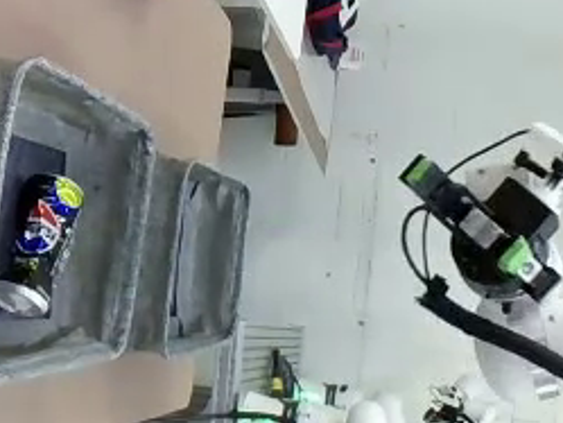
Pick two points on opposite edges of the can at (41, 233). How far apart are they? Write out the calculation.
True span ≈ 12.2 cm
Edge pixels: (15, 315), (60, 175)
Span in pixels = √((60 − 15)² + (315 − 175)²) = 147 px
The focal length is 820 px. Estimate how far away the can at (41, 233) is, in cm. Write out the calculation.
Distance from the camera = focal length × true span ÷ span in pixels = 820 × 12.2 ÷ 147 = 68.1 cm
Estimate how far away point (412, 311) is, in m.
3.609
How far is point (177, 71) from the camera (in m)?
1.019
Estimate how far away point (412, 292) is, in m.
3.615
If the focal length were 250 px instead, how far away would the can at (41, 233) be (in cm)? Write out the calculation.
Distance from the camera = focal length × true span ÷ span in pixels = 250 × 12.2 ÷ 147 = 20.7 cm
